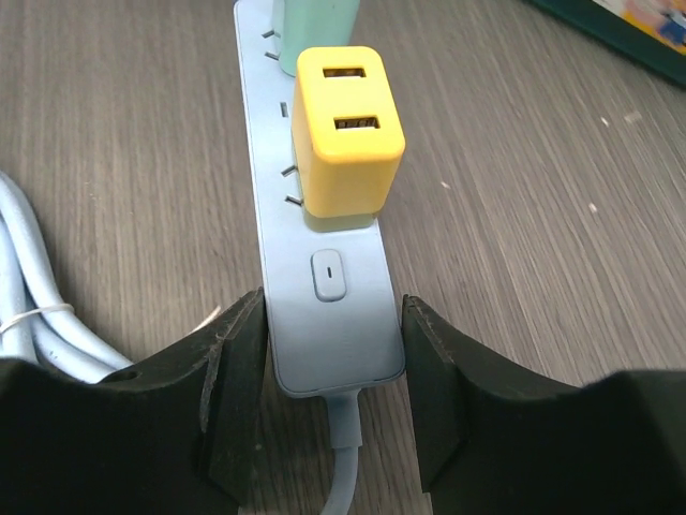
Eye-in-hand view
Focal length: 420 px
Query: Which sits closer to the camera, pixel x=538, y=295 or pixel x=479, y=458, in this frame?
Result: Pixel x=479, y=458, it seems.
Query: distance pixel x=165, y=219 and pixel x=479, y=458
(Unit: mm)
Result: Straight line: 154 mm.
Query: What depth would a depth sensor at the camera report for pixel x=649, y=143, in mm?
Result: It's roughly 217 mm from the lens.
